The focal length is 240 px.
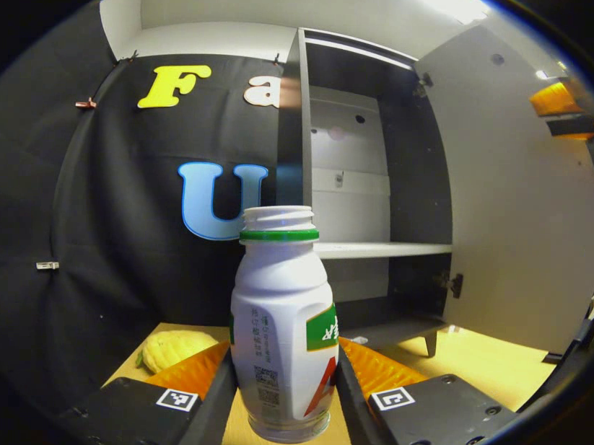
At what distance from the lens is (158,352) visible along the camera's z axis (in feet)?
1.062

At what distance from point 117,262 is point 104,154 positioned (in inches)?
17.45

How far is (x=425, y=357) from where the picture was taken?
0.431m

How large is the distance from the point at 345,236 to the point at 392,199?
8.12 inches

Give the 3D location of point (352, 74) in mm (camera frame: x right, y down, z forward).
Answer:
(182, -528, 569)

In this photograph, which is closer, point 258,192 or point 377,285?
point 377,285

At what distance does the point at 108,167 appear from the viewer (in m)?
0.584

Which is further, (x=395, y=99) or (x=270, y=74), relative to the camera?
(x=270, y=74)

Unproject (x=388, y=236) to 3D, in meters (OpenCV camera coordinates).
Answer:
(0.296, 0.051, 0.701)

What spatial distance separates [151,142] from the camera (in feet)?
2.115

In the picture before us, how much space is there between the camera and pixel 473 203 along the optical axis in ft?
1.192

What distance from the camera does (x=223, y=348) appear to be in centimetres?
12.0

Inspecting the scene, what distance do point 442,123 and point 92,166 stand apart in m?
1.080

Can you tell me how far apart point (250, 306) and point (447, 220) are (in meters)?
0.506

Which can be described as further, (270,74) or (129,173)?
(270,74)

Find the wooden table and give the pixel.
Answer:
[494, 361]

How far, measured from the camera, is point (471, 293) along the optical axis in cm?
34.3

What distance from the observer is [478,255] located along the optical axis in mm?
344
